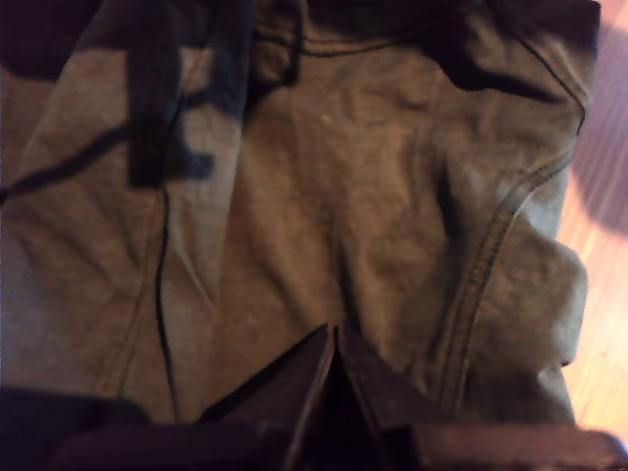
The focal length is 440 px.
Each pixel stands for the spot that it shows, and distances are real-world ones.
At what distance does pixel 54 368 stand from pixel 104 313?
17 millimetres

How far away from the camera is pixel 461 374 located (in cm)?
14.4

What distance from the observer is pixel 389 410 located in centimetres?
8.3

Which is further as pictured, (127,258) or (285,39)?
(285,39)

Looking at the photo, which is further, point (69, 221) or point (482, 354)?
point (482, 354)

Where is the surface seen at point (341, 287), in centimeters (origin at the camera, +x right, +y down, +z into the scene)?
(0.5, 1.4, 14.5)

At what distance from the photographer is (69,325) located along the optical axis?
11.4 centimetres

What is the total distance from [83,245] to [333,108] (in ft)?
0.298

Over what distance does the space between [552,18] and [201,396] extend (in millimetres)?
187

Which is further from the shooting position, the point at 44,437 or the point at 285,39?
the point at 285,39

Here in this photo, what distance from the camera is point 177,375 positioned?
0.403 ft

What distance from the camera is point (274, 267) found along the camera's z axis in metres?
0.140

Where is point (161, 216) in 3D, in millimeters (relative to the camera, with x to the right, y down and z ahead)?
(-46, -8, 125)

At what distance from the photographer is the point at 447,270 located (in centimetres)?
15.4

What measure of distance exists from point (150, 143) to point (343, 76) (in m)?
0.074

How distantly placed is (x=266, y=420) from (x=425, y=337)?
79 mm

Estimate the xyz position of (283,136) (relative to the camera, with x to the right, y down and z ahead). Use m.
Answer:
(-0.014, -0.036, 0.150)

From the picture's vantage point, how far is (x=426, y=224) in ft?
0.517

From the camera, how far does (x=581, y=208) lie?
0.622 ft

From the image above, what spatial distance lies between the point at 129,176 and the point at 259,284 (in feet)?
0.159

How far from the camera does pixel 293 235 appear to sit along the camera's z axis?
144 millimetres
